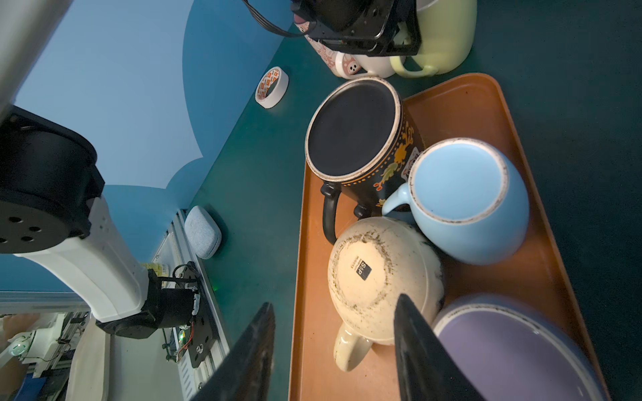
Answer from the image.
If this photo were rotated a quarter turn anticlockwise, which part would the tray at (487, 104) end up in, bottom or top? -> Top
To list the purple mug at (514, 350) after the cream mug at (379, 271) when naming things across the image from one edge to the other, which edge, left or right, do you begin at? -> Left
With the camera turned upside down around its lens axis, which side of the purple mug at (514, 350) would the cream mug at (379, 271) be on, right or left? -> Right
